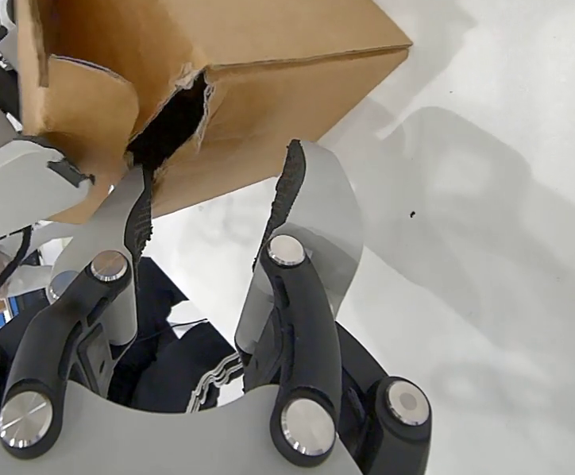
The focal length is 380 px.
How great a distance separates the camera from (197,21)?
0.264 ft

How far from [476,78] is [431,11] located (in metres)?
0.024

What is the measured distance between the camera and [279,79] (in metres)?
0.095

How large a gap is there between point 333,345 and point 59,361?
0.047 m

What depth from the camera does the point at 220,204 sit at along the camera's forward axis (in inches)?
9.24

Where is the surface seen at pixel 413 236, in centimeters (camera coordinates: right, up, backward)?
(4.3, 0.0, -15.2)

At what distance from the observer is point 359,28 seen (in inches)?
4.48

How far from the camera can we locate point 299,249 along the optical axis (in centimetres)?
8.9

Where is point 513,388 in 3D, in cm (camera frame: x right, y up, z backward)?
(7.0, -4.8, -14.7)

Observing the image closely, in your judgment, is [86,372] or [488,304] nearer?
[86,372]

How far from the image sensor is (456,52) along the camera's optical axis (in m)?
0.119

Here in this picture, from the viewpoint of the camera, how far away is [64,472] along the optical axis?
5.2cm

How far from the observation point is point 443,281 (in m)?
0.150

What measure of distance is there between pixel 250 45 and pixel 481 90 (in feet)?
0.236

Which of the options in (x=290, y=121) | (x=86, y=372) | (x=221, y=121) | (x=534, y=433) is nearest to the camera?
(x=86, y=372)

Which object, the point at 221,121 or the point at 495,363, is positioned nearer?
the point at 221,121

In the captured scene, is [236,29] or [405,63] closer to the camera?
[236,29]

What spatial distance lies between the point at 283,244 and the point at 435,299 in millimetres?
87

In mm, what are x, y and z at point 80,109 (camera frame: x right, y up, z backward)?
(-52, 31, -83)

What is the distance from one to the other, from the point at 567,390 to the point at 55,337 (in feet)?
0.466

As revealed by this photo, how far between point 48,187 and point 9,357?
0.043 m

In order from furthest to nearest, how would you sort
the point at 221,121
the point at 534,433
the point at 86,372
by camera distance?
the point at 534,433, the point at 221,121, the point at 86,372

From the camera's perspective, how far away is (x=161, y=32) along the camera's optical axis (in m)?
0.080
